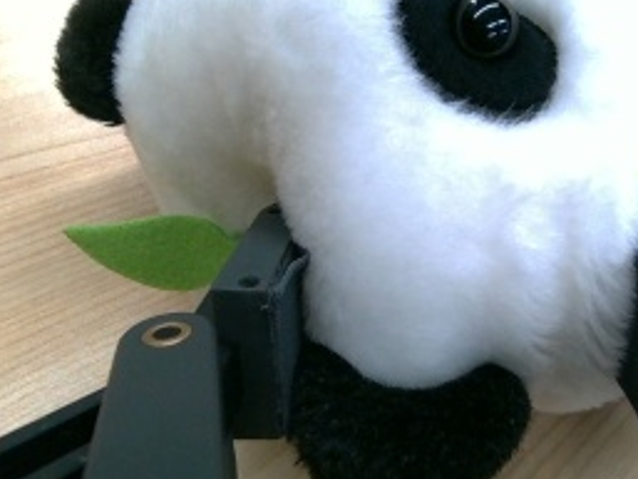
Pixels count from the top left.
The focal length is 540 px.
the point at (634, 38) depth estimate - 7 centimeters
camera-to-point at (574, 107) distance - 7 centimeters
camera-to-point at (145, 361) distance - 7 centimeters
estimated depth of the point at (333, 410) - 7 centimeters
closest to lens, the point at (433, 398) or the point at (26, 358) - the point at (433, 398)
